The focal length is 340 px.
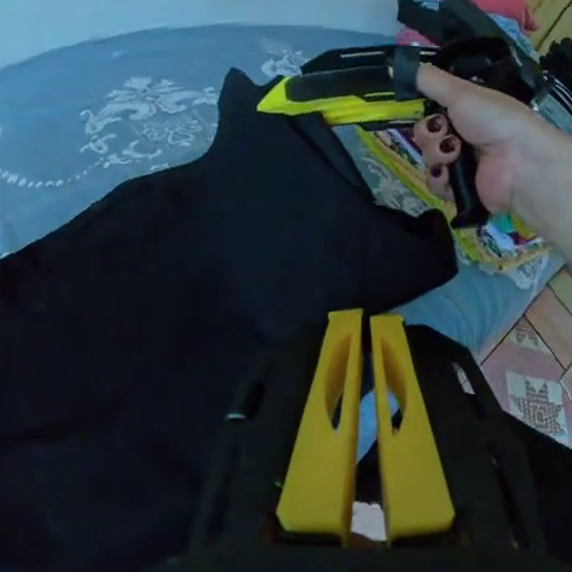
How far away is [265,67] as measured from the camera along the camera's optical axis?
2.570 ft

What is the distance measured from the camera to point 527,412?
1309mm

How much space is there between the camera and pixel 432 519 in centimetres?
5.3

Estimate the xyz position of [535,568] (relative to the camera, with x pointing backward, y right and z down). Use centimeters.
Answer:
(-3.3, 3.9, 4.8)

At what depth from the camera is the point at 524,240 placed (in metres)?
0.556

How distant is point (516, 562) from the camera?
0.035 metres

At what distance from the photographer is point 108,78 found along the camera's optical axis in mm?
615

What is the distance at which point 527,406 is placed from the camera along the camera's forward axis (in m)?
1.328

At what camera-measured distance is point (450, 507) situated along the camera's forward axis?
54 millimetres

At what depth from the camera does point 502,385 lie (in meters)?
1.363
